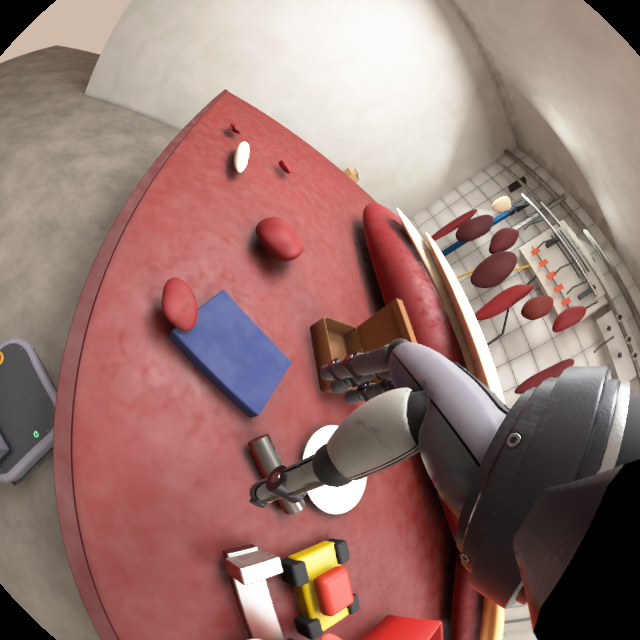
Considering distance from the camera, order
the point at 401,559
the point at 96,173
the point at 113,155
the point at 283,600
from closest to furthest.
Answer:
the point at 283,600 < the point at 401,559 < the point at 96,173 < the point at 113,155

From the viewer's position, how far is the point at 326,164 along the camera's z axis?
151.8 cm

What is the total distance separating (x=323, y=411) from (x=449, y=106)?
11.700ft

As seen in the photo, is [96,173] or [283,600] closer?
[283,600]

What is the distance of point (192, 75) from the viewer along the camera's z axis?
1.379m

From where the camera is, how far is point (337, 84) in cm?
179.0

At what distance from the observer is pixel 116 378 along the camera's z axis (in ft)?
0.789

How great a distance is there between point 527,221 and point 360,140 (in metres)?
2.325

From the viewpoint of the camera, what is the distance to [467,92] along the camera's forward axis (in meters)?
1.759

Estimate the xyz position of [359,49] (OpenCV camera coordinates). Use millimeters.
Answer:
(397, -2716, 1418)

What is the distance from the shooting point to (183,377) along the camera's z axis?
315 millimetres

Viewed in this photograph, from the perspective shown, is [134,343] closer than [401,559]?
Yes

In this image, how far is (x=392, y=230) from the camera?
95.5 centimetres

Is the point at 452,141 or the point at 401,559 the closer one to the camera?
the point at 401,559

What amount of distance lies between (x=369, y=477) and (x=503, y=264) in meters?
2.555

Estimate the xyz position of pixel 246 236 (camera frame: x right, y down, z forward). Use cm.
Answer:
(-17.6, -20.0, 55.8)

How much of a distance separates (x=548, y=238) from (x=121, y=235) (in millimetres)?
3446

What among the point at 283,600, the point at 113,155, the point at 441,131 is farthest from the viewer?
the point at 441,131

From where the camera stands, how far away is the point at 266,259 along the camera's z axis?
0.574m

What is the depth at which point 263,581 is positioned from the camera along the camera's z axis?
0.204 m

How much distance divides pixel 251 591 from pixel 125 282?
0.487 metres

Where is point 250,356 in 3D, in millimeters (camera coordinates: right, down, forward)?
(-111, 58, 387)

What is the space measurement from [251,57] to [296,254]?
8.572 ft
